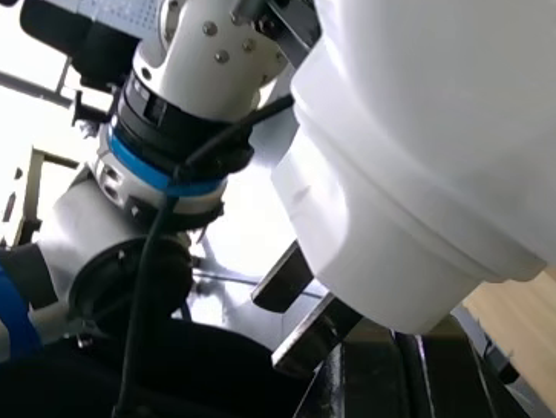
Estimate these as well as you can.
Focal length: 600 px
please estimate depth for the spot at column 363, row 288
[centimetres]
6.9cm, roughly.
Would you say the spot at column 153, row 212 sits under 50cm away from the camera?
Yes.
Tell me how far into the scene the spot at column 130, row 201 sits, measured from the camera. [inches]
Close to 10.7in.
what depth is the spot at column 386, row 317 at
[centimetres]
7.0cm or so.
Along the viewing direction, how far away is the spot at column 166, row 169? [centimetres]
26.5cm, roughly.
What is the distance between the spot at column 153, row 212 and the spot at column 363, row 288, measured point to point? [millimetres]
~217mm
